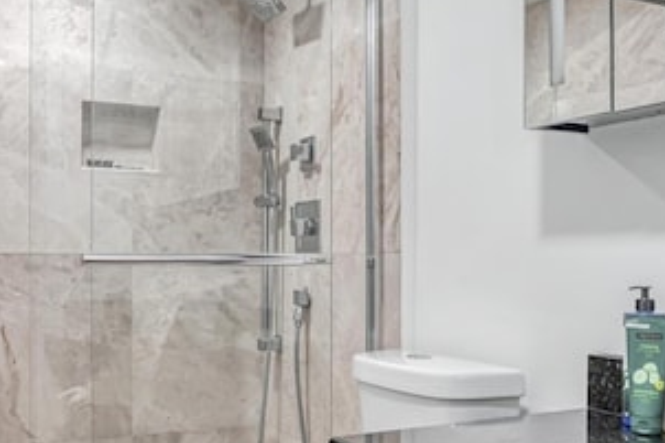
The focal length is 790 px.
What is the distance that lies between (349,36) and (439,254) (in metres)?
0.71

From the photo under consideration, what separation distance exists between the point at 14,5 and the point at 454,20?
4.38ft

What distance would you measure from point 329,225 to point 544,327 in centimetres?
77

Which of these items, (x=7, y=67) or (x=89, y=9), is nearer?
(x=89, y=9)

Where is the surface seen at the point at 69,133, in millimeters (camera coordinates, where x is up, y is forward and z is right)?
(224, 2028, -678)

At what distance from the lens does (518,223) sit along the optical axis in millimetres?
1814

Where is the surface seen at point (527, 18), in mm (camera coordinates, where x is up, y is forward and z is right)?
(428, 1727, 412)

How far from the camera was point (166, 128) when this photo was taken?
208cm

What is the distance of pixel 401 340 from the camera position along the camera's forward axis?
7.29 feet

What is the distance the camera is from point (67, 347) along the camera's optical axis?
2133 millimetres

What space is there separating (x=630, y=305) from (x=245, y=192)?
1.06 meters

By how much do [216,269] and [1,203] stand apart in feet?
2.74

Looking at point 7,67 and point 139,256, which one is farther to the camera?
point 7,67

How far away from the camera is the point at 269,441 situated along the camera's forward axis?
7.37 ft

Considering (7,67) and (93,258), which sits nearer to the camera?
(93,258)

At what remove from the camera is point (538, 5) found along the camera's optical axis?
1.67 metres

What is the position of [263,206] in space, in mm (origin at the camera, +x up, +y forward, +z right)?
(40, 2183, -194)

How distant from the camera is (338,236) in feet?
7.53

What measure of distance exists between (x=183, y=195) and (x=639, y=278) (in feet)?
3.74

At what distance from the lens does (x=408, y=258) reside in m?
2.20

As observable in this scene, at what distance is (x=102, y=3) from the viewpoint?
2029mm
